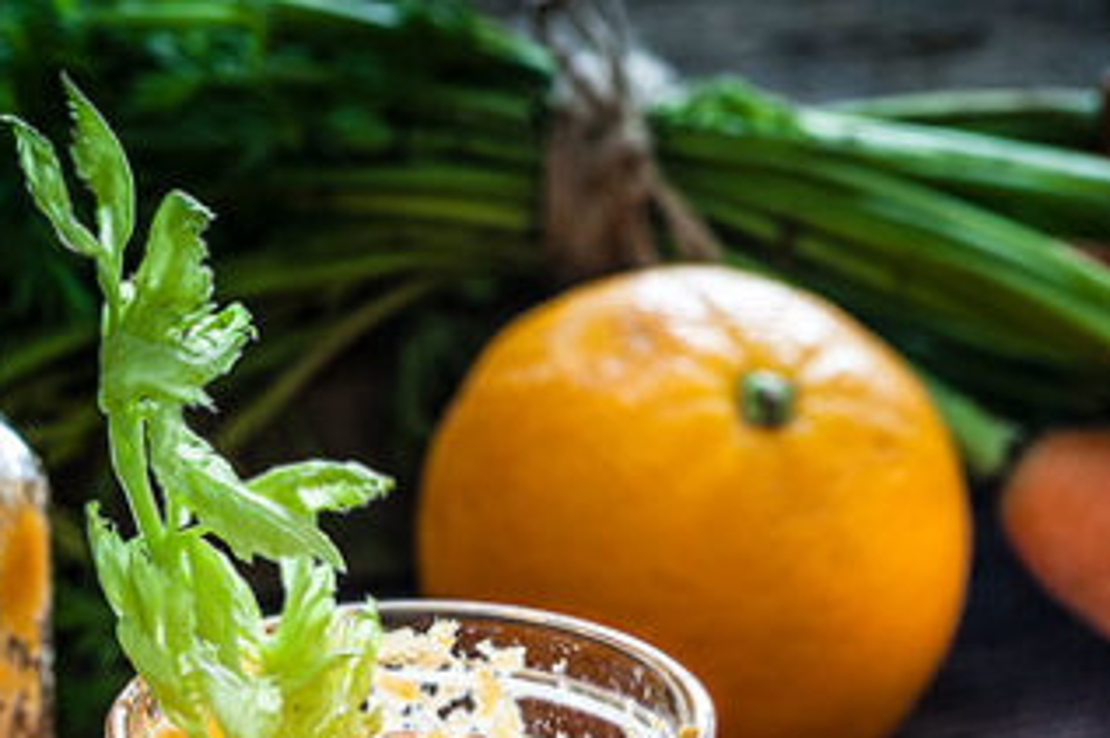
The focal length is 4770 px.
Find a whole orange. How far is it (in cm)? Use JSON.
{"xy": [712, 505], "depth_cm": 75.1}
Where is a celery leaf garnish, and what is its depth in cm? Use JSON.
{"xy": [204, 505], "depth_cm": 51.3}
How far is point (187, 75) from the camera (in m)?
0.784
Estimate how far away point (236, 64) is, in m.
0.805
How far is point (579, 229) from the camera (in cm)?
82.8
